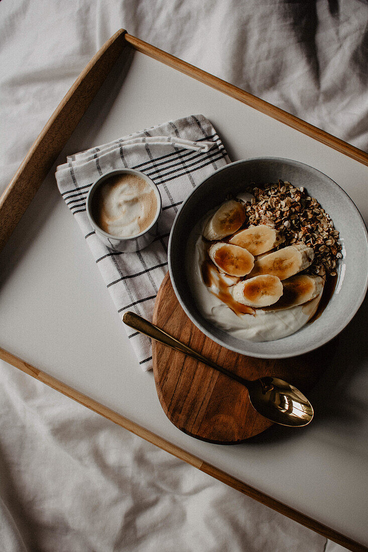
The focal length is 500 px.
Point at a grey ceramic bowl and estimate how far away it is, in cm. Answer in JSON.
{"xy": [346, 265], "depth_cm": 43.3}
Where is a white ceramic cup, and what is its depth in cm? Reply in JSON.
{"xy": [126, 239], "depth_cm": 43.4}
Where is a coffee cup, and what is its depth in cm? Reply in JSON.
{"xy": [124, 210], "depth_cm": 44.8}
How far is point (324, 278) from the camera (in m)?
0.434
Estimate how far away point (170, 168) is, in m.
0.484
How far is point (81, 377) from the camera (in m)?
0.468
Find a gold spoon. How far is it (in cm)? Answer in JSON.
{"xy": [258, 389], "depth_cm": 43.7}
